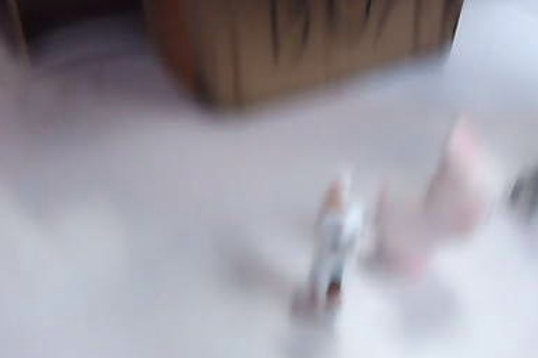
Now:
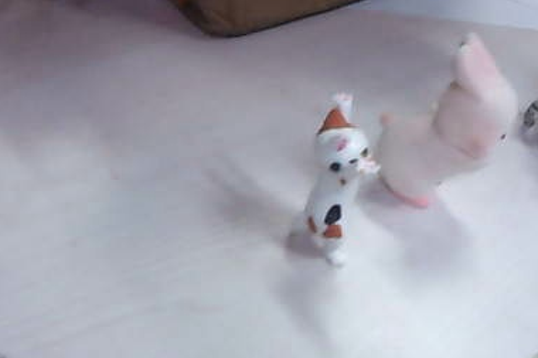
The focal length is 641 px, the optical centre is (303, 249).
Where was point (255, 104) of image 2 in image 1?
[260, 178]
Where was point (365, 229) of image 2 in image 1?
[365, 293]
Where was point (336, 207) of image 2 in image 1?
[337, 273]
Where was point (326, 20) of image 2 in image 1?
[326, 102]
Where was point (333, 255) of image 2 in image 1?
[335, 317]
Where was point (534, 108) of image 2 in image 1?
[520, 183]
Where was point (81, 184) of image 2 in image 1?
[97, 253]
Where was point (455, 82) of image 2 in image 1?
[445, 159]
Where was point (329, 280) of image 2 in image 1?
[331, 341]
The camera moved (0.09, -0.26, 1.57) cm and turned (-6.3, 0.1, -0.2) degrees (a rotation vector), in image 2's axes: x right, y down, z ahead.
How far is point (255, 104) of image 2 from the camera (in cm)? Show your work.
Match in image 1: (260, 178)
Lens distortion: small
Without the rotation = (260, 178) rotated by (6.3, -0.1, 0.2) degrees = (258, 105)
Shift in x = 258 − 255 = 3 px, too small to triangulate
Estimated depth ≈ 31.0 cm
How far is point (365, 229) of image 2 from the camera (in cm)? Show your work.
Match in image 1: (365, 293)
Lens distortion: small
Without the rotation = (365, 293) rotated by (6.3, -0.1, 0.2) degrees = (364, 223)
Shift in y = 223 − 229 = -6 px, too small to triangulate
Estimated depth ≈ 25.6 cm
